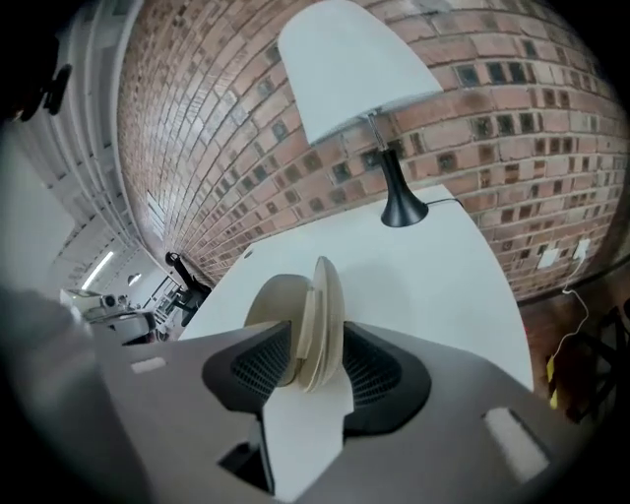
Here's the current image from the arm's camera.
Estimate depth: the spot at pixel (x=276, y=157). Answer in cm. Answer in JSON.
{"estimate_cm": 38.5}
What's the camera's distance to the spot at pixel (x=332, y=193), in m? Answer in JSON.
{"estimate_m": 0.411}
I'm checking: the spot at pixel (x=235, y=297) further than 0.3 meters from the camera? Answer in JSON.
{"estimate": true}
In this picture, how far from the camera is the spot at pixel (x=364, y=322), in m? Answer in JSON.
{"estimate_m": 0.170}
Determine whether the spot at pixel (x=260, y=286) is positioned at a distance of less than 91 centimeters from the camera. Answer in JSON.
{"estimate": true}
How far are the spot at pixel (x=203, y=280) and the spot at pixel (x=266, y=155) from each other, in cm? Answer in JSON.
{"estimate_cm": 221.1}
